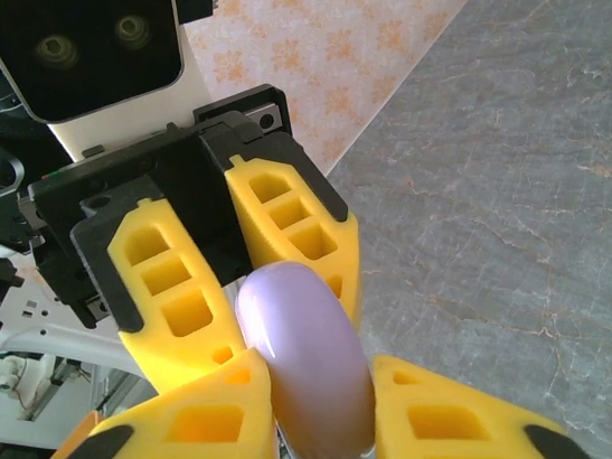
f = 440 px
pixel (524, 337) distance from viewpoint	389 mm.
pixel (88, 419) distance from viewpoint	878 mm.
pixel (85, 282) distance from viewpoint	156 mm.
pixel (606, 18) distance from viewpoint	465 mm.
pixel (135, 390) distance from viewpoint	916 mm.
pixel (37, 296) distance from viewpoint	477 mm.
